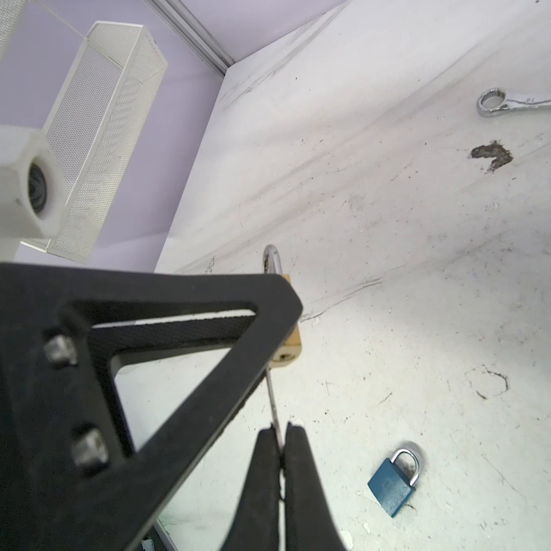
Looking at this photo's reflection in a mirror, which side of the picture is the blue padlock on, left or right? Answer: left
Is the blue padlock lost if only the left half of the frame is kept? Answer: yes
